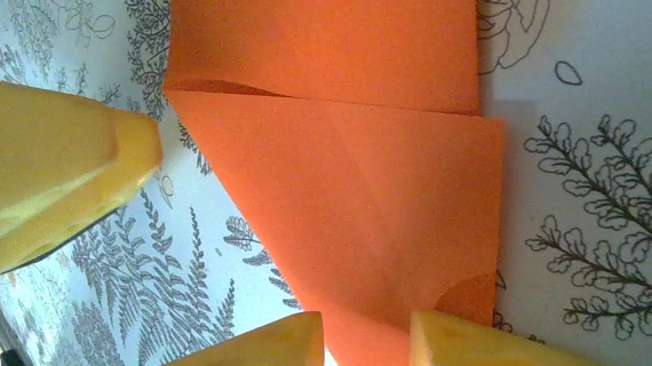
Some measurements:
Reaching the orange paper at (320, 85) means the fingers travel 0.4 inches left, 1.8 inches up and 1.0 inches forward.
